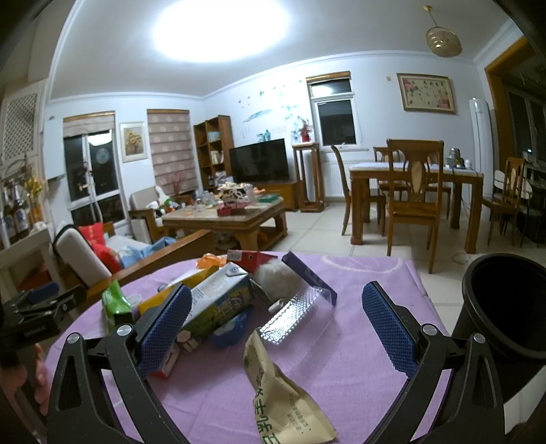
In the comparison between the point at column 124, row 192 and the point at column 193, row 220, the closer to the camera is the point at column 193, row 220.
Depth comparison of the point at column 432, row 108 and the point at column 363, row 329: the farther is the point at column 432, row 108.
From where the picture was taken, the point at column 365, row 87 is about 269 centimetres away.
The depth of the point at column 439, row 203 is 119 centimetres.
